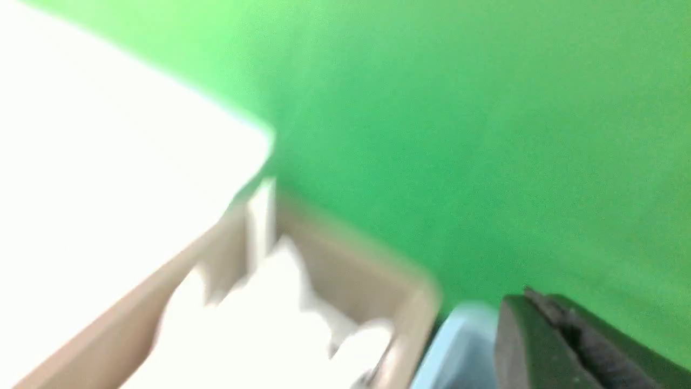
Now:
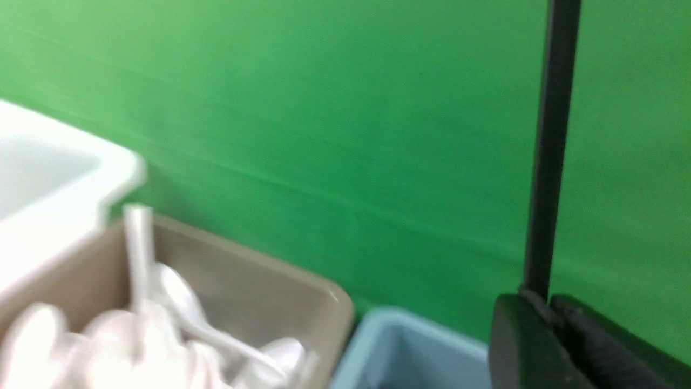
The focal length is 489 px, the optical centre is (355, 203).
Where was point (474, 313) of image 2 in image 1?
hidden
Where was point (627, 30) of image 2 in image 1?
out of view
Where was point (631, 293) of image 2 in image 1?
out of view
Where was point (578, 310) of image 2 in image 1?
on the gripper
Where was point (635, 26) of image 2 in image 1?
out of view
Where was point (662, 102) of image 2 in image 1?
out of view
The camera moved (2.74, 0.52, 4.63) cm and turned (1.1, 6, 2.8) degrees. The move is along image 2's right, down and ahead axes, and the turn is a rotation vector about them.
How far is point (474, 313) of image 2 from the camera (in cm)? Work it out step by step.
Same point in image 1: hidden, so can't triangulate
Estimated depth ≈ 42.0 cm
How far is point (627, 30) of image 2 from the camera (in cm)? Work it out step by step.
Same point in image 1: out of view, so can't triangulate
Estimated depth ≈ 28.7 cm
